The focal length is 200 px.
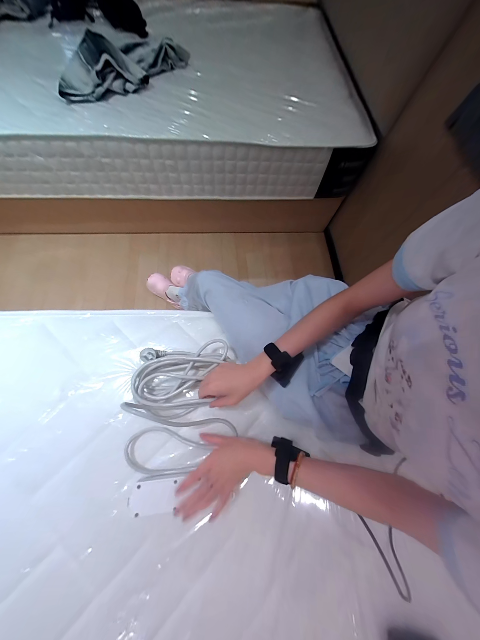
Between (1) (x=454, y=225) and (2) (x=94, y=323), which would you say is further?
(2) (x=94, y=323)

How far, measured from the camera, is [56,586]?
33.4 centimetres

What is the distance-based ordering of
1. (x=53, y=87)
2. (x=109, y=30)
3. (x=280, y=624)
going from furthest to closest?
1. (x=109, y=30)
2. (x=53, y=87)
3. (x=280, y=624)

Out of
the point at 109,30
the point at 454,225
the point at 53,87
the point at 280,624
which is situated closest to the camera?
the point at 454,225

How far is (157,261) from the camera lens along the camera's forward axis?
3.950 ft

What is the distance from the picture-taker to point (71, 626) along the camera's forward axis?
1.061ft

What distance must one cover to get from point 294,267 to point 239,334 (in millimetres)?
830

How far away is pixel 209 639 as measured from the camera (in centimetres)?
33.1

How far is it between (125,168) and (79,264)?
524 mm

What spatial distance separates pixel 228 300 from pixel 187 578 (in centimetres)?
51.4

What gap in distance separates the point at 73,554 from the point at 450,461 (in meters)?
0.573

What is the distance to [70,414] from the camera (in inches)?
16.56

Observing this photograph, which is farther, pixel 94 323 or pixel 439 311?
pixel 94 323

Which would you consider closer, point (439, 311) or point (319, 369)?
point (439, 311)

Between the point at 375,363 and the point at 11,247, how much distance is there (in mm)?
1773

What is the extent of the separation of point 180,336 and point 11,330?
0.393 meters

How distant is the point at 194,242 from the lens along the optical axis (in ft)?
3.934

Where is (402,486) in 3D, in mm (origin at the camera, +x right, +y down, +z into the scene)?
(222, 228, 279)

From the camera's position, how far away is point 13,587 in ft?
1.089

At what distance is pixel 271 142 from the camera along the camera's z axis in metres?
0.756

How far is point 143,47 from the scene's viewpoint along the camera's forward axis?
0.859 metres

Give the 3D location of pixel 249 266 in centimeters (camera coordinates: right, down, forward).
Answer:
(5.4, -31.1, 117.3)

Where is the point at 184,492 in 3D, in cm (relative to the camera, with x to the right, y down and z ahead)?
(-9.6, 30.2, 35.7)
